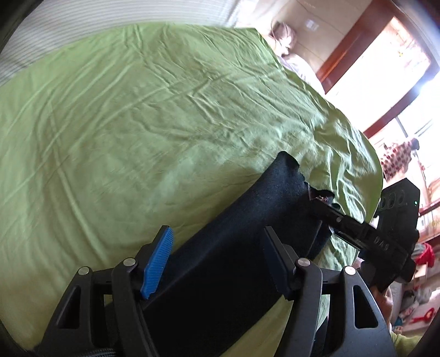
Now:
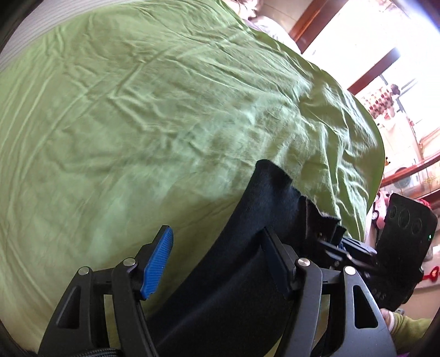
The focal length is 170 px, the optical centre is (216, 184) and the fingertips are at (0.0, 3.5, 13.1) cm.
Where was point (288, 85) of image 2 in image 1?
[307, 117]
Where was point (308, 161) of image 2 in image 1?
[316, 168]
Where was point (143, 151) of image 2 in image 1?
[211, 134]
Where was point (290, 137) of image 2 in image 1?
[304, 150]
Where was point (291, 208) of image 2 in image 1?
[298, 185]
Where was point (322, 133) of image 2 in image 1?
[328, 152]
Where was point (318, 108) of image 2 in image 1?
[328, 136]
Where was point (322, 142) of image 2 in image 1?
[327, 158]
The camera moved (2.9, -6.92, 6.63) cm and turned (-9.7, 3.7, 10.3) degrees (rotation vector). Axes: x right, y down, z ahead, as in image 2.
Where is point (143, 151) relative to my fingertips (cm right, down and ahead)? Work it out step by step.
In image 1: (211, 134)
Lens distortion: small
Corrected for the turn = (211, 134) rotated by (9.7, -3.7, -10.3) degrees = (187, 103)
Parallax in y = 103 − 151 = -48 px
Pixels from centre = 103 − 184 = -81 px
Depth = (focal length × move down − pixels from centre × move ahead) / parallax = (170 × (-6.92) − (-81) × 6.63) / (-48) = (-1176.4 − (-537.03)) / (-48) = -639.37 / (-48) = 13.3 cm
Right of the camera ≈ -6.3 cm
Down from the camera ≈ -2.9 cm
Offset = (right, down, depth) − fingertips = (-6.3, -2.9, 13.3) − (0.0, 3.5, 13.1) = (-6.3, -6.4, 0.2) cm
Between the fingers? no
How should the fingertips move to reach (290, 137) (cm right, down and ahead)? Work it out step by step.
In image 1: (304, 150)
Lens distortion: too large to triangulate
Estimated depth ≈ 18.6 cm
Right of the camera ≈ 9.0 cm
Down from the camera ≈ -5.8 cm
Offset = (right, down, depth) − fingertips = (9.0, -5.8, 18.6) − (0.0, 3.5, 13.1) = (9.0, -9.3, 5.5) cm
Between the fingers? no
